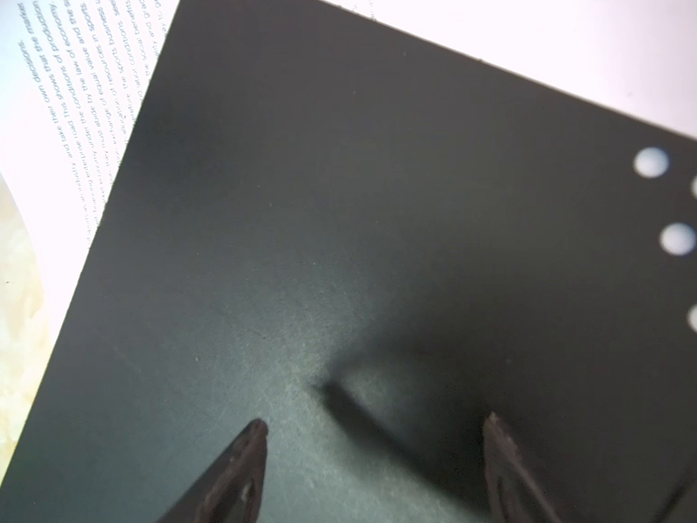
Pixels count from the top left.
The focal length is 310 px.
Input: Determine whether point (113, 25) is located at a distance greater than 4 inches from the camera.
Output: Yes
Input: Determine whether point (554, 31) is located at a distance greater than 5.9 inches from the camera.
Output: No
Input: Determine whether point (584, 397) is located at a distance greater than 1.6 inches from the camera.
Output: Yes
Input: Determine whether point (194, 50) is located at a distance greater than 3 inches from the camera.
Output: Yes
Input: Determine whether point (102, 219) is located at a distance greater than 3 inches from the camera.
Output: Yes
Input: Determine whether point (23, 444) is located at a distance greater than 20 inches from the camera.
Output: No
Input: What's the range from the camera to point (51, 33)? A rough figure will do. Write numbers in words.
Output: Seven inches
